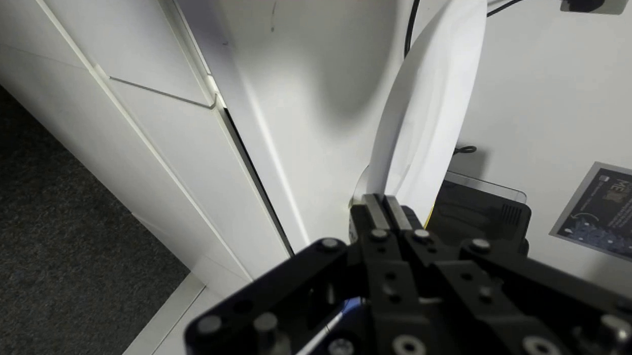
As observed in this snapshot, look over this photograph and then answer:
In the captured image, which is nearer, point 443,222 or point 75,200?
point 443,222

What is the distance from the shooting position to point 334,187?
1.382 feet

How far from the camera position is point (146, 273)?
1.39 m

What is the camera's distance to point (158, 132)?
42.0cm

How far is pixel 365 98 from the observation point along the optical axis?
1.369ft

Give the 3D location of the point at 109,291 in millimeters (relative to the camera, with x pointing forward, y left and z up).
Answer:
(1268, 757, -421)

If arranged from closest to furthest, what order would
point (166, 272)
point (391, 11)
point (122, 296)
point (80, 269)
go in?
point (391, 11), point (80, 269), point (122, 296), point (166, 272)

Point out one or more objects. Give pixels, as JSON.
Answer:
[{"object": "plate", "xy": [440, 100]}]

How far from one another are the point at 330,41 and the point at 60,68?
359 millimetres

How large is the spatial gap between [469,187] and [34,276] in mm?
1234

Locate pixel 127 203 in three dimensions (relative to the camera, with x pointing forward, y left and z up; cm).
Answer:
(101.2, 55.2, -7.5)

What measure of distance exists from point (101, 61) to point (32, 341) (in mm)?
1169

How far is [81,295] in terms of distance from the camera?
1172 mm

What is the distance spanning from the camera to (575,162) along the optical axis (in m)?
0.80

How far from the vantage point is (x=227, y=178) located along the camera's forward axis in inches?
15.93

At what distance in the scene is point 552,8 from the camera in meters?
0.60

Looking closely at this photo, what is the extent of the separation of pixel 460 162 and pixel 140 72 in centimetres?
85.7

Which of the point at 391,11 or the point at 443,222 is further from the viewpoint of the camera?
the point at 443,222
